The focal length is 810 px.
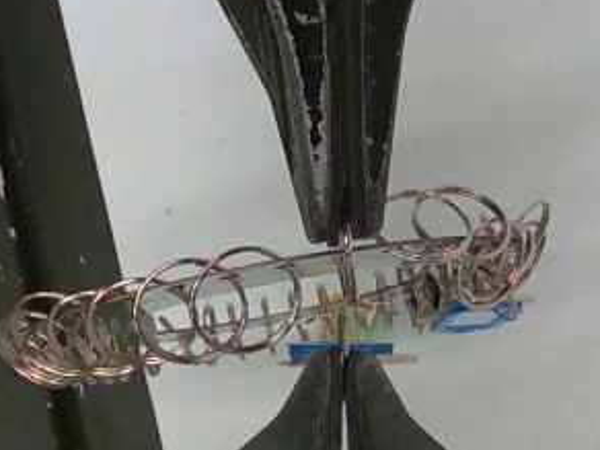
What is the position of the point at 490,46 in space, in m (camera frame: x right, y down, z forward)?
(0.092, -0.086, 0.386)

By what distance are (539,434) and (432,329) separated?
0.066 m

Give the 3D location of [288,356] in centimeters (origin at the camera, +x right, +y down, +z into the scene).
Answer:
(-0.5, 5.8, 35.4)

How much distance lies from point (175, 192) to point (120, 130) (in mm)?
39

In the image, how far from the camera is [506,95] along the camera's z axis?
0.380 m

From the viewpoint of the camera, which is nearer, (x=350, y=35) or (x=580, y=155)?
(x=350, y=35)

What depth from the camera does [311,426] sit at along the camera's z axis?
10.2 centimetres

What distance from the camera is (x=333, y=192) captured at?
13.5 cm

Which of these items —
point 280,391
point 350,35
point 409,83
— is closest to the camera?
point 350,35

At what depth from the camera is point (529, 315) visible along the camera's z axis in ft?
1.169

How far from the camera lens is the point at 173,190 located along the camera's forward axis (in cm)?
37.0

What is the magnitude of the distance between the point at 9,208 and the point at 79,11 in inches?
3.90

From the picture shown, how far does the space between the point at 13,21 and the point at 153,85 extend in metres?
0.074

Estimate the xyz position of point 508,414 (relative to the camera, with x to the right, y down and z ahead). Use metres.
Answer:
(0.093, 0.084, 0.348)

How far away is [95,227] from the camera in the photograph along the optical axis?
36.7 cm

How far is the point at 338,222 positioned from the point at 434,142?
247 mm

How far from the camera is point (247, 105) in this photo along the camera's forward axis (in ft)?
1.243

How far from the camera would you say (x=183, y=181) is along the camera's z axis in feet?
1.217

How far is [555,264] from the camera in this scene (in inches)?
14.27

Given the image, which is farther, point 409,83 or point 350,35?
point 409,83

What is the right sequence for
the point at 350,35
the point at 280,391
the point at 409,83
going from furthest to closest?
the point at 409,83, the point at 280,391, the point at 350,35

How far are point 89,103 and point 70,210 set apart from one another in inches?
1.99
